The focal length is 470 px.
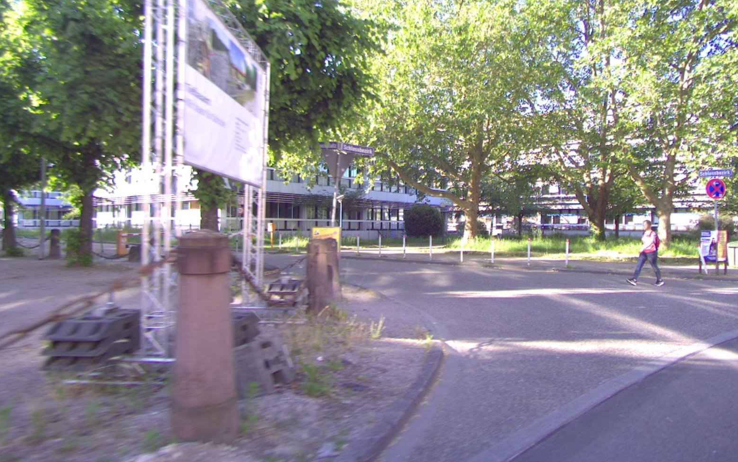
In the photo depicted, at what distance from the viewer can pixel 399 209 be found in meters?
49.1

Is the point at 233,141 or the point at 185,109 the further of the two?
the point at 233,141

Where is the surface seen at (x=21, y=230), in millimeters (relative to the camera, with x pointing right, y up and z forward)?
(-38822, 106, 54287)

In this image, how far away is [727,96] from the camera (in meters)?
16.7

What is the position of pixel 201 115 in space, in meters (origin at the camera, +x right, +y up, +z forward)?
(-1.58, 1.05, 4.49)

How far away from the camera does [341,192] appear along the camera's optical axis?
33.7 m

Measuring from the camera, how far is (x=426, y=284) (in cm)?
1116

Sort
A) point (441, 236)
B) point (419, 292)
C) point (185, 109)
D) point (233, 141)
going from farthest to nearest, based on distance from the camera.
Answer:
point (441, 236)
point (419, 292)
point (233, 141)
point (185, 109)

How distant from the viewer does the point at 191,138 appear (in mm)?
4258

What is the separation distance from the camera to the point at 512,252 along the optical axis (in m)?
21.5

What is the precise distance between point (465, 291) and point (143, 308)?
20.3 feet

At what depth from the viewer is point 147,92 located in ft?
12.7

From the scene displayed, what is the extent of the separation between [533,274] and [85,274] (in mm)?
11897

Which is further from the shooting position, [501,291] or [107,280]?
[107,280]

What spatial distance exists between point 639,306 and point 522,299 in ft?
6.55

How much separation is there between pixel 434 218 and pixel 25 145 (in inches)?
1331

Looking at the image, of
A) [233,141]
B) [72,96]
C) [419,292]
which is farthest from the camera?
[419,292]

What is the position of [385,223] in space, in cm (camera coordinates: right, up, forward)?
(177, 69, 4728)

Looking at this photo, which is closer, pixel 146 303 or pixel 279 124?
pixel 146 303

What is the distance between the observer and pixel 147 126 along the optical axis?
3.87 m

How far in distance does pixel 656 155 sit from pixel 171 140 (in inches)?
1384

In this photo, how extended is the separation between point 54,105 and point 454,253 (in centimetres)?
1702

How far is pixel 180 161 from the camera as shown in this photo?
404 cm
